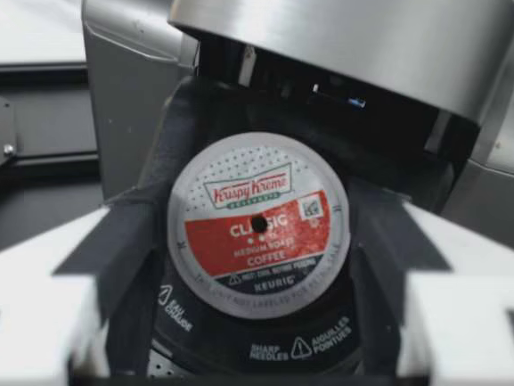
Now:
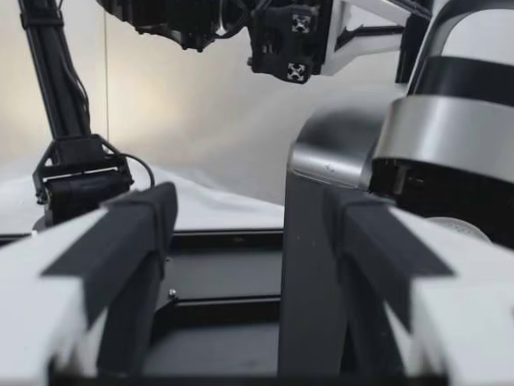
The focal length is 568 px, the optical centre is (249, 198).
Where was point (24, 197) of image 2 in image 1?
out of view
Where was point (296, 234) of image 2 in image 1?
[107, 117]
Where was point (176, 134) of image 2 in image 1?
out of view
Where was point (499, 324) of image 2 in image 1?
on the gripper
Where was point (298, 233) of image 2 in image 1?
[110, 116]
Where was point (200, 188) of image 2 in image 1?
[62, 1]
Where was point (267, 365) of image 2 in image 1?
hidden
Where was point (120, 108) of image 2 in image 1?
out of view
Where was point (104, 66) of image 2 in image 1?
out of view
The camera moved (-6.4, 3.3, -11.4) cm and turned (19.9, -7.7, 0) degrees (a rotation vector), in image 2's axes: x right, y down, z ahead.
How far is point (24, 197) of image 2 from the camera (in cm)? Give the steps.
Match in image 1: out of view, so can't triangulate
Estimated depth ~ 87.5 cm
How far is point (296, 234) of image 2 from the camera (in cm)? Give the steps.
Match in image 1: (107, 117)
Lens distortion: small
With the camera's turn undone = (107, 117) rotated by (-19.9, 7.7, 0) degrees = (186, 316)
Disparity in x = 186 - 296 = -110 px
Pixels from centre = 186 - 249 = -63 px
Depth = (focal length * move right - pixels from centre * move ahead) / disparity = (568 * (-6.4) - (-63) * (-11.4)) / (-110) = (-3635.2 - 718.2) / (-110) = -4353.4 / (-110) = 39.6 cm
